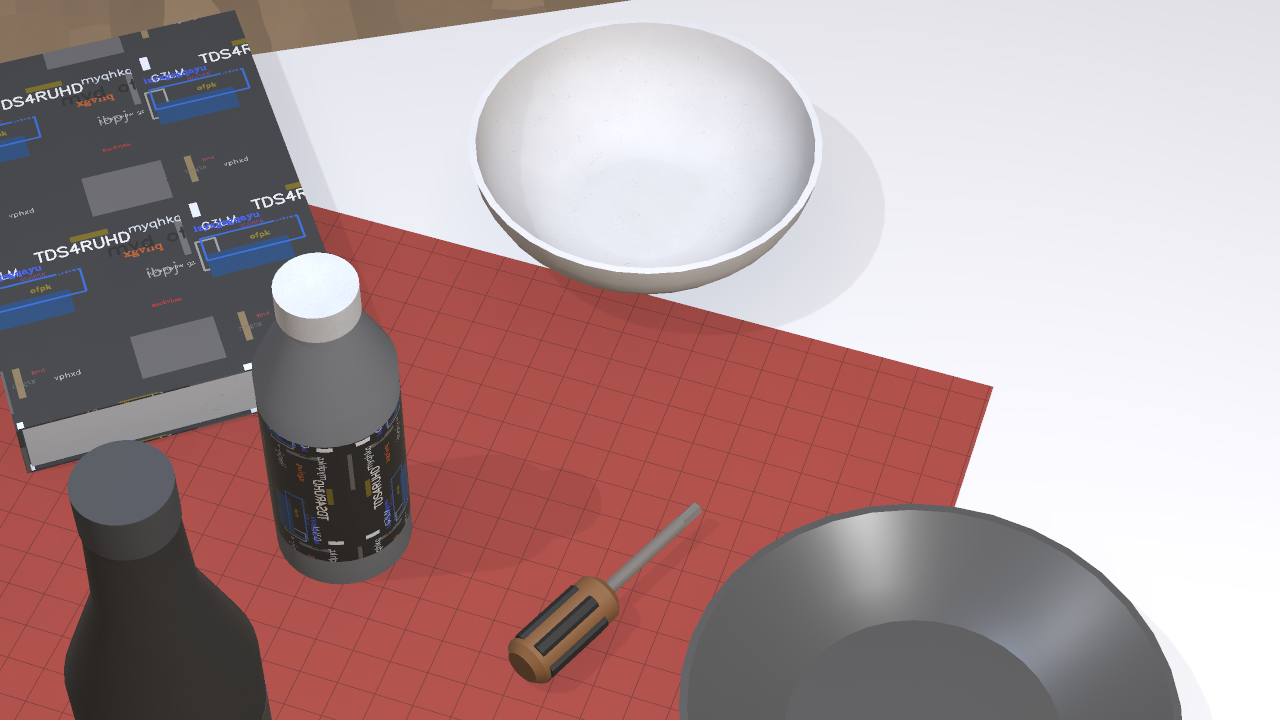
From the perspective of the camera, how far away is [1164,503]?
103.4 centimetres

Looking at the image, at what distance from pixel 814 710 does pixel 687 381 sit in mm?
163

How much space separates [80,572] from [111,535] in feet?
0.900

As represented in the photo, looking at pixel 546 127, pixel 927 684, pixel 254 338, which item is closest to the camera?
pixel 927 684

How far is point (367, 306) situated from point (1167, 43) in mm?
387

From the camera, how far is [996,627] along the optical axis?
0.988 meters

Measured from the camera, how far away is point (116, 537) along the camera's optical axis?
740 millimetres

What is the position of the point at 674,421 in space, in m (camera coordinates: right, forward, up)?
(0.014, 1.055, -0.025)

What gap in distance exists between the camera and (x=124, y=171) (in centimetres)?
109.8

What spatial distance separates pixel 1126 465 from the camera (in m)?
1.045

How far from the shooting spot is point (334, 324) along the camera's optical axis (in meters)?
0.904

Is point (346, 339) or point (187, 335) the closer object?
point (346, 339)

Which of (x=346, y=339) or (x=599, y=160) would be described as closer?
(x=346, y=339)

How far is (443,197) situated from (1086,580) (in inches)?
12.90

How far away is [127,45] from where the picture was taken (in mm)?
1145

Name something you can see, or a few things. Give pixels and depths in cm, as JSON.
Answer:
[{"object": "bottle", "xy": [332, 426], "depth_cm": 92.7}, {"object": "bowl", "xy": [645, 153], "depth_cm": 114.2}]

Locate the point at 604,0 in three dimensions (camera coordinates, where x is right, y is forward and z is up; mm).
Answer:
(-28, 2105, 286)

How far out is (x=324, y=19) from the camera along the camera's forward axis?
208.6 cm
